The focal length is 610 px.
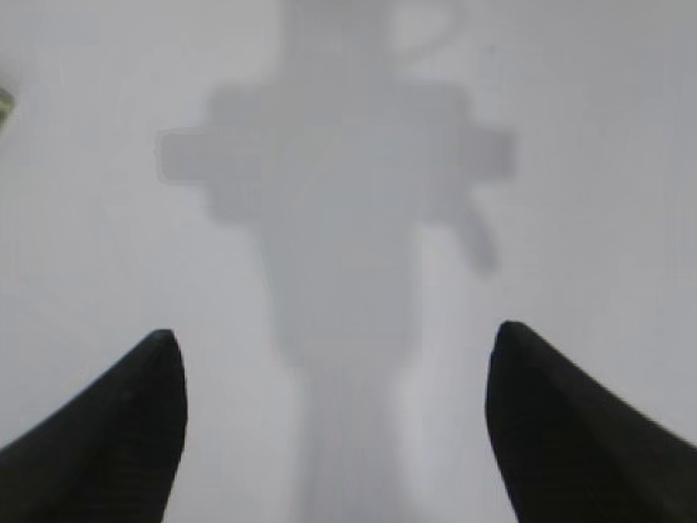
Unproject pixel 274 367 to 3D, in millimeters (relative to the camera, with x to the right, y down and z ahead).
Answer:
(-31, 45, 260)

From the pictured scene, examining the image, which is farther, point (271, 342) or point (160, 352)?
point (271, 342)

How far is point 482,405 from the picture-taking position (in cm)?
26.1

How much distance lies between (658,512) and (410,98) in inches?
8.21

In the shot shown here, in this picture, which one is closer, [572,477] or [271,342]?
[572,477]

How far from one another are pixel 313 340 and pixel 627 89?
164 millimetres

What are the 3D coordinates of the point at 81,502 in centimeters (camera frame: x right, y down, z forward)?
(-3.3, 3.0, 7.7)

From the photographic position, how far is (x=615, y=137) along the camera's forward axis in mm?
252

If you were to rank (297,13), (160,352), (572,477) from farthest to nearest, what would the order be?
1. (297,13)
2. (160,352)
3. (572,477)

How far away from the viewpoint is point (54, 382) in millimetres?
261

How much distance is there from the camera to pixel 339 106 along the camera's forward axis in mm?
251

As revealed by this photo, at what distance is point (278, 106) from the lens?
252 mm

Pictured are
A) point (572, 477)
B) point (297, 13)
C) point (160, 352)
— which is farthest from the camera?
point (297, 13)

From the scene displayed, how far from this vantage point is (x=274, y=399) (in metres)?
0.261

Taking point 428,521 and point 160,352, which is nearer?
point 160,352

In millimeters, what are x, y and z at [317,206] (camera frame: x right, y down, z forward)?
(-13, -23, 254)

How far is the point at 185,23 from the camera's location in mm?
250

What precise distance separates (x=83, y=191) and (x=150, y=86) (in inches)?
2.03

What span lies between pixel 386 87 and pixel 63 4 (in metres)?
0.136

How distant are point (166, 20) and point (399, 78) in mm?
98

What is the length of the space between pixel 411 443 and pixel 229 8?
0.639 feet

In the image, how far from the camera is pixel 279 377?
0.854 feet

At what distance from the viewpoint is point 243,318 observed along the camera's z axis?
25.8 centimetres
